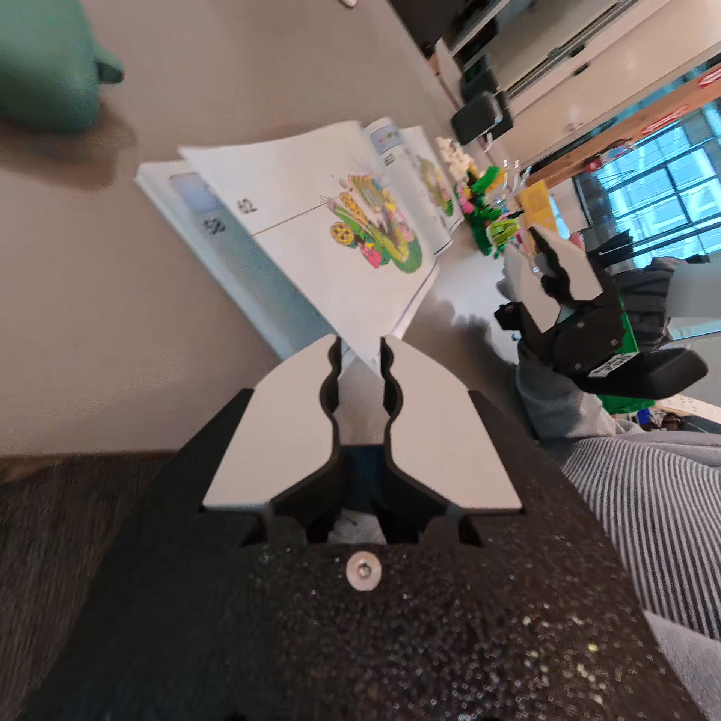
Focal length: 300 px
Relative to the camera, point (662,78) sits at a depth of 367cm.
Measured point to point, point (353,169) and point (662,78) are 600cm apart.
The distance from the camera to point (404,135) exceeds that to point (199,388) by 22cm.
Measured point to point, point (362,522) and point (701,57) are 625cm apart.
From the lens, point (19,40) is about 8cm away.
The camera is separated from point (353,169) by 23cm.
